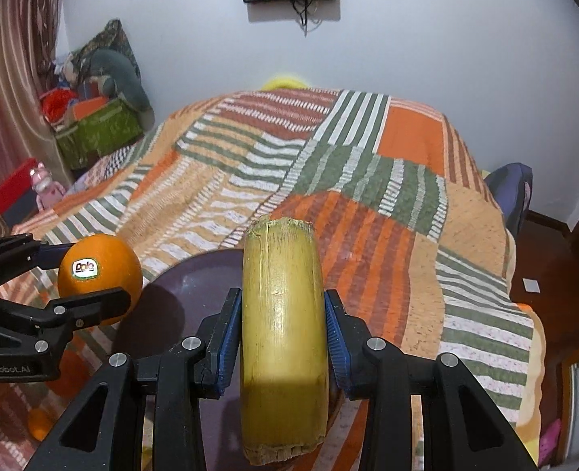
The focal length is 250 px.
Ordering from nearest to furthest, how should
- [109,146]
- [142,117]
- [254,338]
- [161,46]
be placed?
1. [254,338]
2. [161,46]
3. [109,146]
4. [142,117]

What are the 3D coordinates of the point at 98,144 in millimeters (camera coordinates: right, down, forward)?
(-1054, -507, 1023)

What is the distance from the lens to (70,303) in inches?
3.45

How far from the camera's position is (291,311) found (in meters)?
0.094

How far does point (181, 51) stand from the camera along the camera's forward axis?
37.89 inches

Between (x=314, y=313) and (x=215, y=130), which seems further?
(x=215, y=130)

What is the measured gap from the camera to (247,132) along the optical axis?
1.232 feet

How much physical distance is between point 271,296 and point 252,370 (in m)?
0.031

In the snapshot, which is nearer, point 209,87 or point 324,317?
point 324,317

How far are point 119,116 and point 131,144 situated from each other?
224 millimetres

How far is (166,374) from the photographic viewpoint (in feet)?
0.196

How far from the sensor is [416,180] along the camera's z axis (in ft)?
0.940

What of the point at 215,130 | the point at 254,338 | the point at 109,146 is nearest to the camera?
the point at 254,338

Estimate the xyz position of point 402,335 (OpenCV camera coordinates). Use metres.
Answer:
(0.089, 0.078, 0.171)

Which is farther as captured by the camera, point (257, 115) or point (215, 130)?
point (257, 115)

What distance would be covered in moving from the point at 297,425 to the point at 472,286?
24.8cm

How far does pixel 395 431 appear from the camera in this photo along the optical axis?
0.042 m

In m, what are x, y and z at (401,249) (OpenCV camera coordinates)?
(0.123, 0.015, 0.258)

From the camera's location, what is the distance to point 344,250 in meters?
0.253

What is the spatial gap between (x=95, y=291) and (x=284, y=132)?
14.36 inches

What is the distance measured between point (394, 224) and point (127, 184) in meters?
0.424

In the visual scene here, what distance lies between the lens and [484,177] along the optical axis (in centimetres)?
99.9

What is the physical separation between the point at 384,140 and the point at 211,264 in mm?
322
